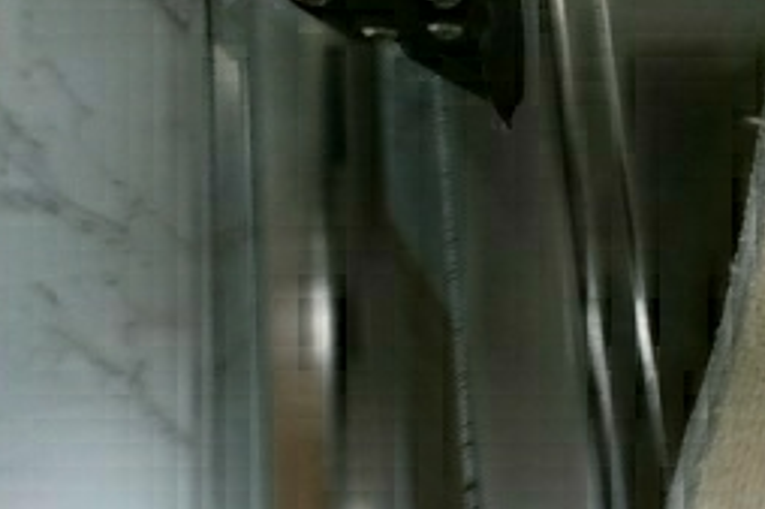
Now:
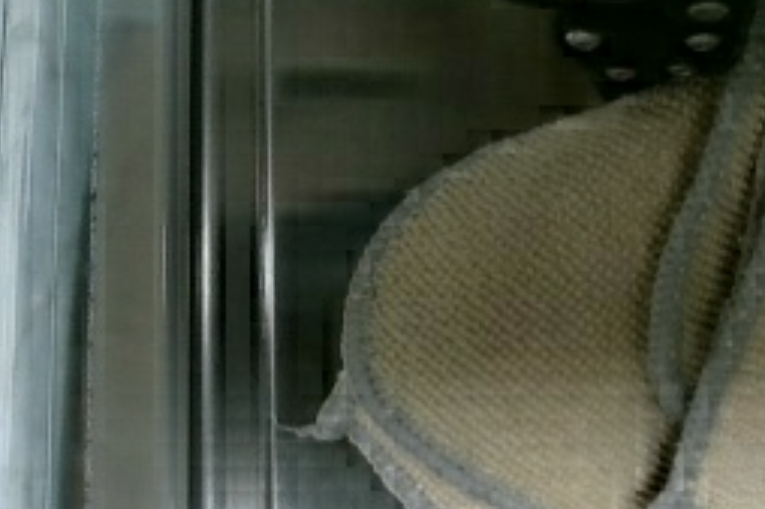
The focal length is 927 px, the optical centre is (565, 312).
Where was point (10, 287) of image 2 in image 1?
[184, 495]
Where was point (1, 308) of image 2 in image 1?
out of view
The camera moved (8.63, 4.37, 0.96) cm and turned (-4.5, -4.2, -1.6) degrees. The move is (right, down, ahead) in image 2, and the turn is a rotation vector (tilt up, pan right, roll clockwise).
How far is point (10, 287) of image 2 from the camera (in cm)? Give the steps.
Same point in image 1: (184, 495)
Lens distortion: small
Corrected for the turn = (184, 495) rotated by (4.5, 4.2, 1.6) degrees = (261, 407)
Disparity in x = 261 - 10 = 251 px
Pixels from centre = 261 - 565 = -304 px
Depth = (focal length × move right - pixels from centre × move ahead) / disparity = (927 × 8.63 - (-304) × 0.96) / 251 = (8000.01 - (-291.84)) / 251 = 8291.85 / 251 = 33.0 cm
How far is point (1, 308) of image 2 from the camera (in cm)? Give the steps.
Same point in image 1: out of view, so can't triangulate
Depth ≈ 32.9 cm
